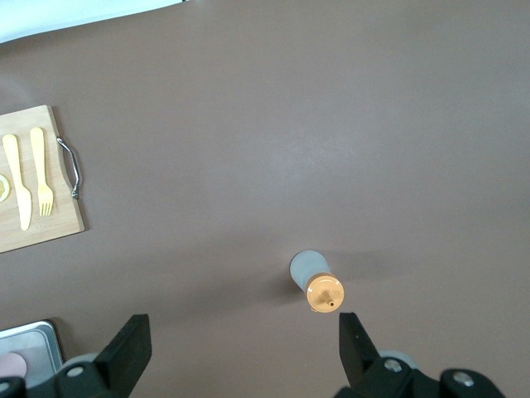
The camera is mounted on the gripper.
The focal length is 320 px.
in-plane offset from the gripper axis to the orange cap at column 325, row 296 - right by 93 millimetres, then down by 103 millimetres
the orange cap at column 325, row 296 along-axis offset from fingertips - 263 millimetres
